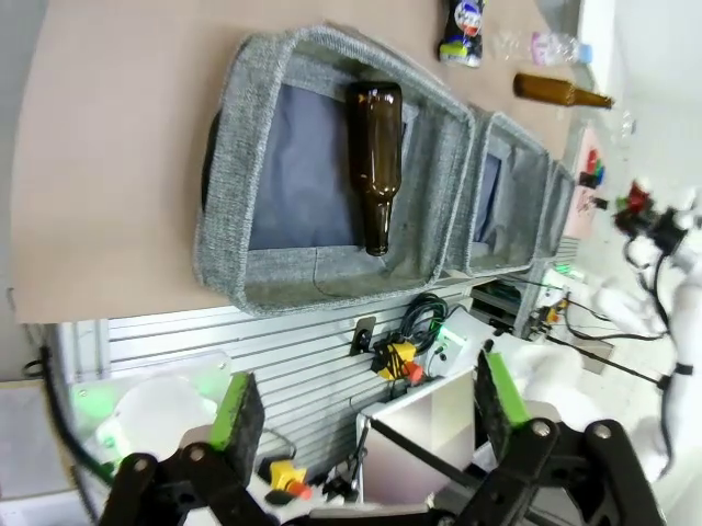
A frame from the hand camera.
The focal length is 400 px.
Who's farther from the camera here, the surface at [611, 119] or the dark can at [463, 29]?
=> the surface at [611, 119]
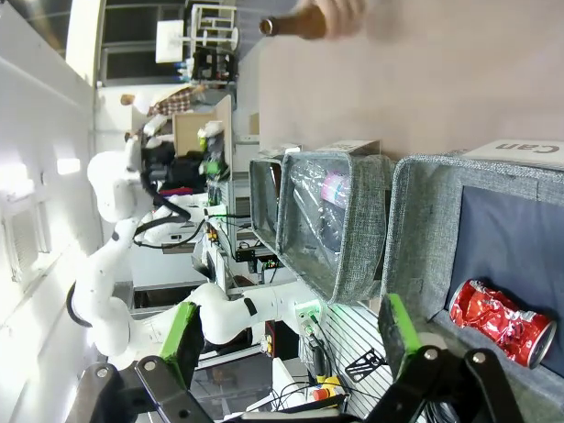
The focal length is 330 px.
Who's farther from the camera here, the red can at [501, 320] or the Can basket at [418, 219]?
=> the Can basket
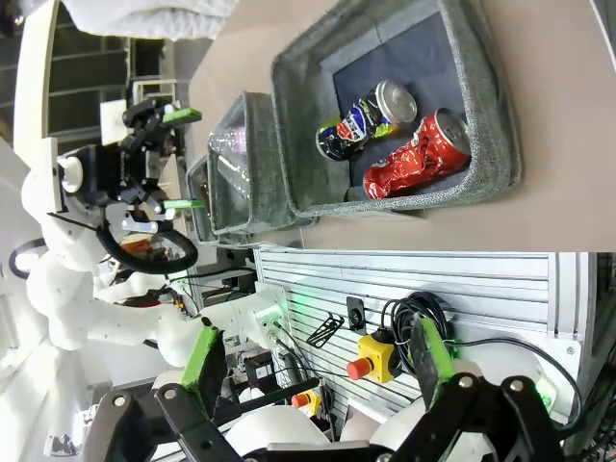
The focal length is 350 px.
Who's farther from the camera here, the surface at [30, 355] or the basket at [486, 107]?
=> the surface at [30, 355]
